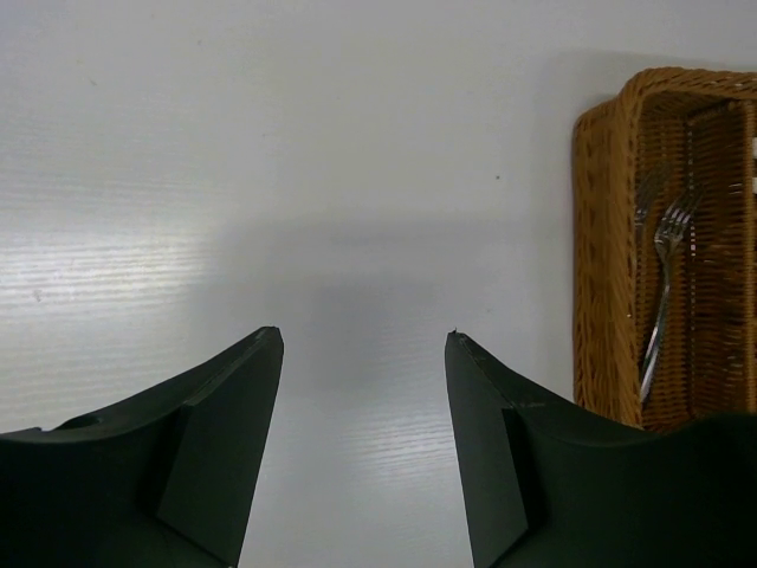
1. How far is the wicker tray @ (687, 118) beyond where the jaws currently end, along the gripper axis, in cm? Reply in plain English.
Still 27.1 cm.
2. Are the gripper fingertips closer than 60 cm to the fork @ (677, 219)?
Yep
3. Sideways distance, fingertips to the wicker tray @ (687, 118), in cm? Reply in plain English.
Roughly 26.0 cm right.
